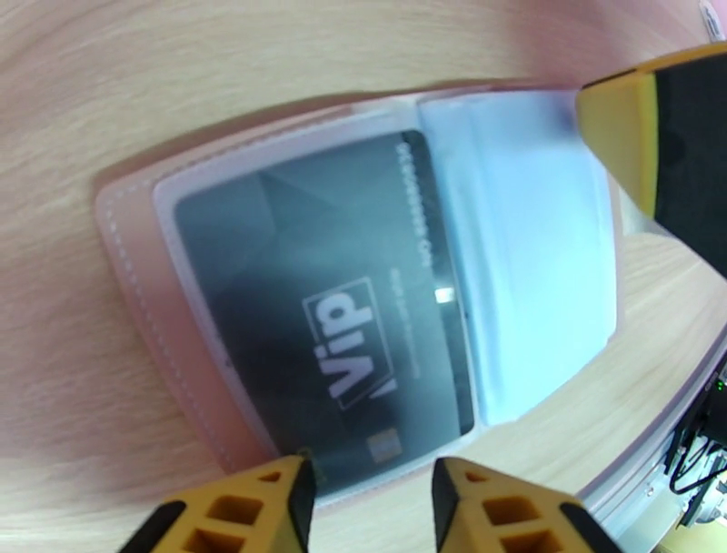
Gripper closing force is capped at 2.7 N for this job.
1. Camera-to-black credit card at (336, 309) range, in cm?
roughly 8.2 centimetres
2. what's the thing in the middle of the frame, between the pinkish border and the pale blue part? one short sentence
It's a dark VIP card in a clear sleeve.
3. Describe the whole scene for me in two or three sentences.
A pinkish card holder lies open on a light wood-grain surface, with a dark card in its clear sleeve and a pale blue section beside it. Yellow and black gripper parts come in from the bottom and the upper right. Some dark wires and equipment show past the table edge at the lower right.
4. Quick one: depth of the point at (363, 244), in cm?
roughly 8.0 centimetres
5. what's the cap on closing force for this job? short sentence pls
The closing force is capped at 2.7 N.
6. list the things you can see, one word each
card, holder, table, gripper, wires
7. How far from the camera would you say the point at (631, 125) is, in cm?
roughly 6.6 centimetres
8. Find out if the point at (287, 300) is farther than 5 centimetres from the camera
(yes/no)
yes
